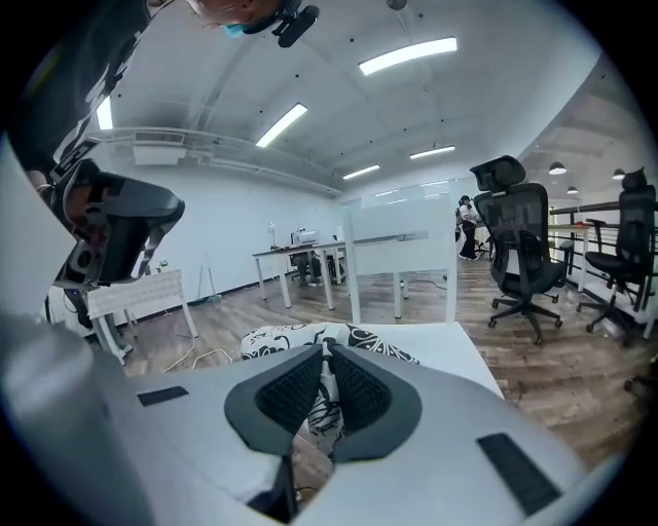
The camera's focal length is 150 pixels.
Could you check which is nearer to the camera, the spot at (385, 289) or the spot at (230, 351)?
spot at (230, 351)
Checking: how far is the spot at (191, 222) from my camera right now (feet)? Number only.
8.4
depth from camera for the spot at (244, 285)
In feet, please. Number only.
11.4
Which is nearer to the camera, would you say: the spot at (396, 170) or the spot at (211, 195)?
spot at (211, 195)
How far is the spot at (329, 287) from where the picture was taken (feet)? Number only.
5.9
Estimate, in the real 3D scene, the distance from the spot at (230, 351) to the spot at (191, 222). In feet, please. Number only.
9.9
